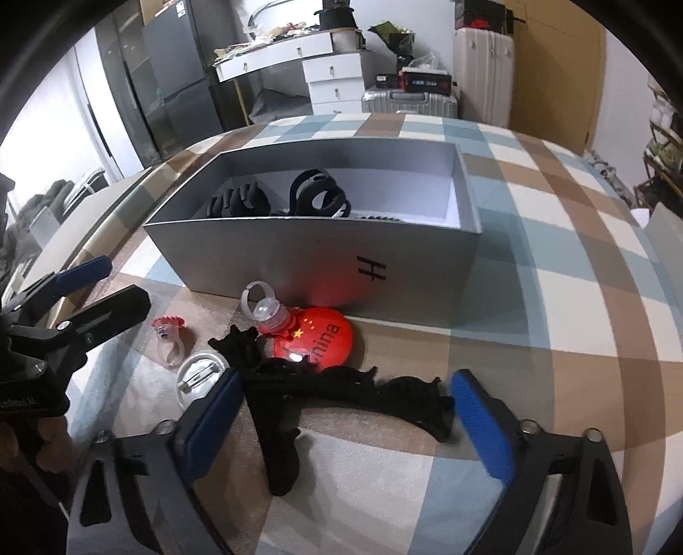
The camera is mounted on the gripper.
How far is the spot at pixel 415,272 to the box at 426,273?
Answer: Approx. 0.5 cm
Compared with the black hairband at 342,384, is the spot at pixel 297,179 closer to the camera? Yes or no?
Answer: No
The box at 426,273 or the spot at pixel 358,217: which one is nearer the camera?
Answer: The box at 426,273
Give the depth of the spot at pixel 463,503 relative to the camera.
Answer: Approx. 8.0 cm
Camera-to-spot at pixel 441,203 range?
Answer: Approx. 17.2 cm
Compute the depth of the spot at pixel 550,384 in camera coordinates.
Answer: Approx. 10.5 cm
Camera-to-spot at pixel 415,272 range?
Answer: Approx. 10.7 cm
